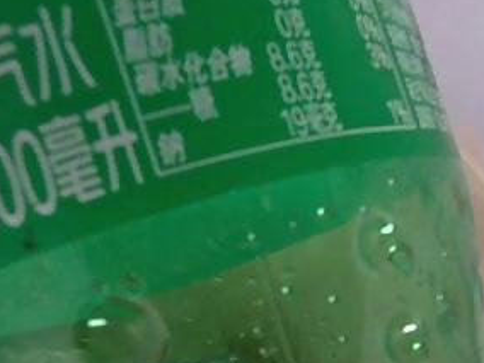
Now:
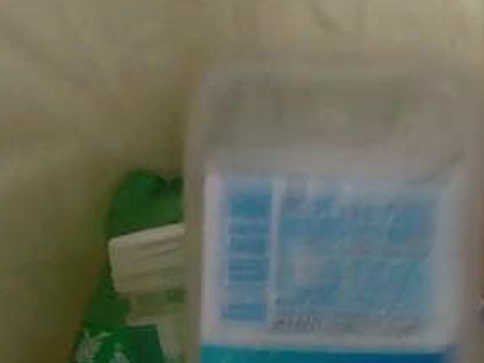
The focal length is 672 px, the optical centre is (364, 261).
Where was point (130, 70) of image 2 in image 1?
out of view
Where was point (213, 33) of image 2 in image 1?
hidden
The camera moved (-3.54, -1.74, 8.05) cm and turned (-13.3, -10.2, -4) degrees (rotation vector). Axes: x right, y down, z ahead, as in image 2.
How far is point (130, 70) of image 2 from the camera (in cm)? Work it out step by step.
In image 1: out of view, so can't triangulate
Depth by eye ~ 22.9 cm
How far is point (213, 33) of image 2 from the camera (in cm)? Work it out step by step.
In image 1: hidden, so can't triangulate
Depth by eye ~ 23.6 cm
